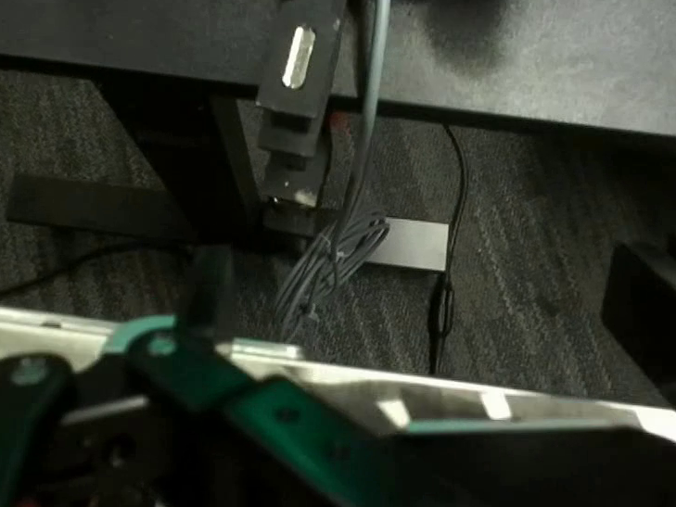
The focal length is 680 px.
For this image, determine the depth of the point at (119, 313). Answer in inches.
Approx. 41.4 inches

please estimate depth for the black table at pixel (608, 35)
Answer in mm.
Approx. 274 millimeters

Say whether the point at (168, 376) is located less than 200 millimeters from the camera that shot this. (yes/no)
Yes

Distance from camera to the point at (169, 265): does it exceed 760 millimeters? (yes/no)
Yes

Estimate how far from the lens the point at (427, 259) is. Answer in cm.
Approx. 111.4 centimeters

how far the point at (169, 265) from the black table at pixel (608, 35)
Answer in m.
Approx. 0.887 meters

